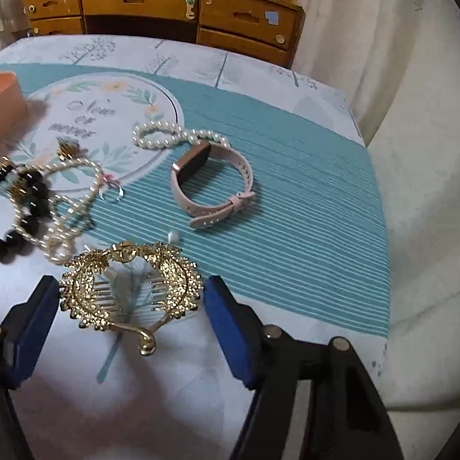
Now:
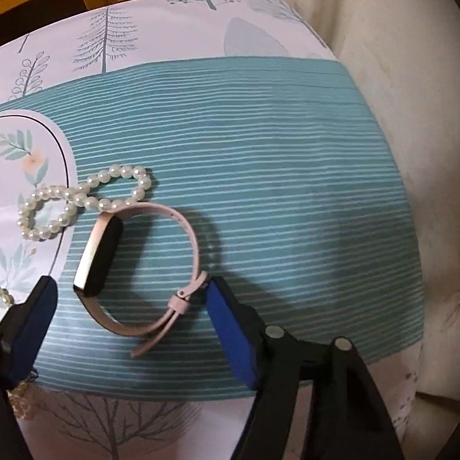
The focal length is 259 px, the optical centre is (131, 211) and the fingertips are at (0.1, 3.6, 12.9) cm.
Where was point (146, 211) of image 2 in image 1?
[226, 156]
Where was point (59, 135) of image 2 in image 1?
[176, 104]
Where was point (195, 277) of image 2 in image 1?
[245, 194]
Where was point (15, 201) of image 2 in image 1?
[132, 123]
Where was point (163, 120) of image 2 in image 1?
[244, 125]
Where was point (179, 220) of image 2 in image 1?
[244, 167]
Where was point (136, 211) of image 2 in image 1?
[220, 153]
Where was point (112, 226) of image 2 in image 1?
[206, 151]
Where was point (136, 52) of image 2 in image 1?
[239, 86]
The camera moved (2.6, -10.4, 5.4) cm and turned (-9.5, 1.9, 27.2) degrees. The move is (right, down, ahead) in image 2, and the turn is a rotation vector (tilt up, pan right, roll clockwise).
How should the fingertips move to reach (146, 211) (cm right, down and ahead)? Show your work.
Same point in image 1: (226, 156)
Lens distortion: small
Corrected for the turn = (226, 156) rotated by (9.5, -1.9, -27.2) degrees = (175, 73)
Shift in y = 73 - 211 = -138 px
Pixels from centre = 73 - 211 = -138 px
Depth = (focal length * move down - pixels from centre * move ahead) / shift = (259 * (-10.4) - (-138) * 5.4) / (-138) = (-2693.6 - (-745.2)) / (-138) = -1948.4 / (-138) = 14.1 cm
Right of the camera = (x - centre x) * depth / focal length = (146 - 131) * 14.1 / 259 = 0.8 cm
Down from the camera = (y - centre y) * depth / focal length = (211 - 211) * 14.1 / 259 = 0.0 cm
From the fingertips = (right, down, depth) - fingertips = (0.8, 0.0, 14.1) - (0.1, 3.6, 12.9) = (0.7, -3.6, 1.2) cm
Between the fingers? no
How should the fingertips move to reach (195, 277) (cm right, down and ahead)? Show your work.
Same point in image 1: (245, 194)
Lens distortion: small
Corrected for the turn = (245, 194) rotated by (9.5, -1.9, -27.2) degrees = (209, 102)
Shift in y = 102 - 277 = -175 px
Pixels from centre = 102 - 211 = -109 px
Depth = (focal length * move down - pixels from centre * move ahead) / shift = (259 * (-10.4) - (-109) * 5.4) / (-175) = (-2693.6 - (-588.6)) / (-175) = -2105 / (-175) = 12.0 cm
Right of the camera ~ 3.1 cm
Down from the camera ~ 3.2 cm
From the fingertips = (right, down, depth) - fingertips = (3.1, 3.2, 12.0) - (0.1, 3.6, 12.9) = (3.0, -0.4, -0.9) cm
Between the fingers? maybe
